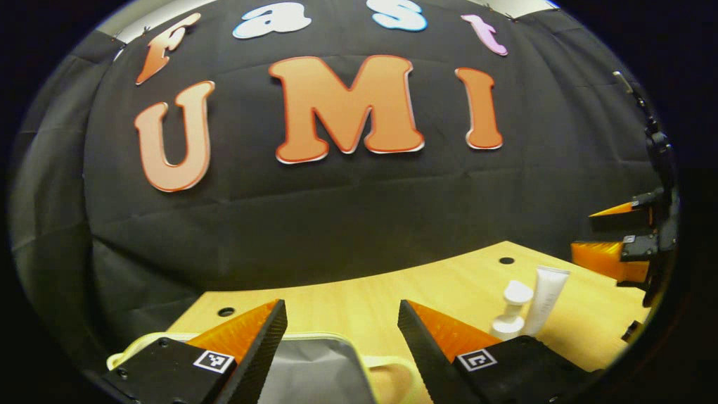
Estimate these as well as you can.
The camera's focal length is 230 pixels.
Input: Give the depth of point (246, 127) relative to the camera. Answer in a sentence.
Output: In this image, the depth of point (246, 127) is roughly 478 millimeters.
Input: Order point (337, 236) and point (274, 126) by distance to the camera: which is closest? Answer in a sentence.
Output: Comparing point (337, 236) with point (274, 126), the nearer to the camera is point (274, 126).
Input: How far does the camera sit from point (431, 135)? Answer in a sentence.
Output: Looking through the camera, point (431, 135) is about 604 millimeters away.
